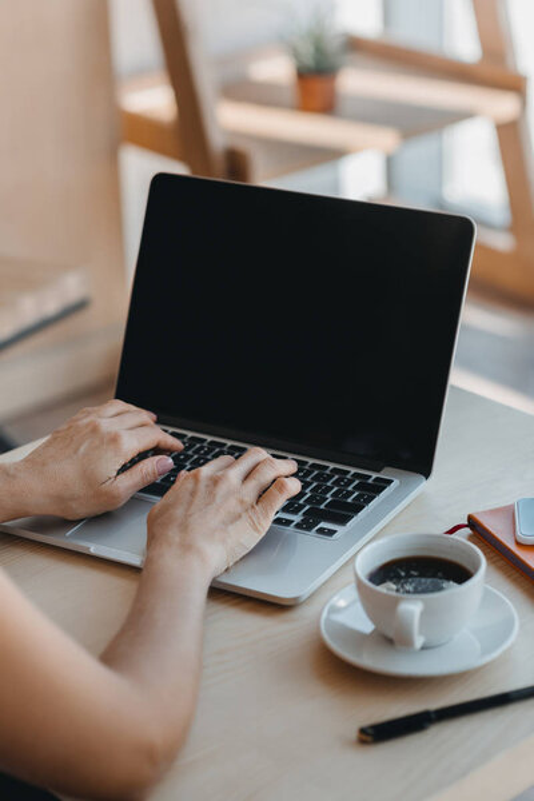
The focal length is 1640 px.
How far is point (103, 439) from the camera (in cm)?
145.3
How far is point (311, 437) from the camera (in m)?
1.52
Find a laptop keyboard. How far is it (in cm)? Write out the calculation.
Location: (302, 509)
Edges: (142, 453), (374, 503)
Size in pixels = √((374 − 142)² + (503 − 453)²) = 237 px
Actual size ≈ 20.8 cm
Distance = focal length × actual size / size in pixels = 1640 × 20.8 / 237 = 143.9 cm
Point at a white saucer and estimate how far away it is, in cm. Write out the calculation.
Location: (426, 661)
Edges: (322, 636), (514, 638)
Size in pixels = √((514 − 322)² + (638 − 636)²) = 192 px
Actual size ≈ 14.4 cm
Distance = focal length × actual size / size in pixels = 1640 × 14.4 / 192 = 123.0 cm
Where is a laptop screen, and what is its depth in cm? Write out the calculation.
Location: (295, 319)
Edges: (135, 285), (453, 351)
Size in pixels = √((453 − 135)² + (351 − 285)²) = 325 px
Actual size ≈ 30.2 cm
Distance = focal length × actual size / size in pixels = 1640 × 30.2 / 325 = 152.4 cm
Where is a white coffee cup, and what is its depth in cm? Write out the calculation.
Location: (423, 606)
Edges: (359, 594), (482, 586)
Size in pixels = √((482 − 359)² + (594 − 586)²) = 123 px
Actual size ≈ 9.0 cm
Distance = focal length × actual size / size in pixels = 1640 × 9.0 / 123 = 120.0 cm
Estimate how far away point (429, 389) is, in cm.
145.7
